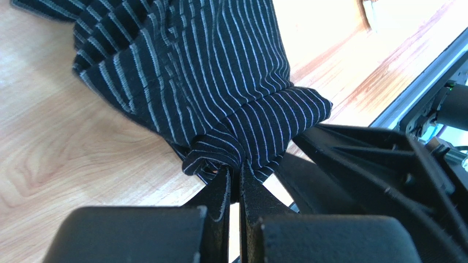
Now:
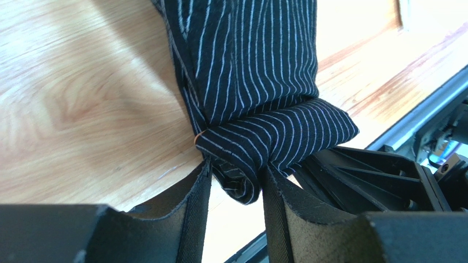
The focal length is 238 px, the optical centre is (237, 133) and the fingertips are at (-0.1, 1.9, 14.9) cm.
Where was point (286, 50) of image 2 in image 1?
[247, 67]
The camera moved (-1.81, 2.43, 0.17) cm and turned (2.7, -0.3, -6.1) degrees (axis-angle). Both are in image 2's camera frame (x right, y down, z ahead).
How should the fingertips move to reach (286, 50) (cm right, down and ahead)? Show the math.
In image 1: (247, 67)
Lens distortion: small
With the camera's turn undone = (247, 67) rotated by (-2.7, 0.3, 6.1) degrees = (254, 80)
Parallax in x = 254 - 286 = -32 px
Pixels from centre = 254 - 237 = 17 px
Depth = (focal length * move right - pixels from centre * move ahead) / parallax = (238 * (-1.81) - 17 * 0.17) / (-32) = (-430.78 - 2.89) / (-32) = -433.67 / (-32) = 13.6 cm
Right of the camera = (x - centre x) * depth / focal length = (286 - 237) * 13.6 / 238 = 2.8 cm
Down from the camera = (y - centre y) * depth / focal length = (50 - 133) * 13.6 / 238 = -4.7 cm
Offset = (right, down, depth) - fingertips = (2.8, -4.7, 13.6) - (-0.1, 1.9, 14.9) = (2.9, -6.6, -1.3) cm
Between the fingers? no
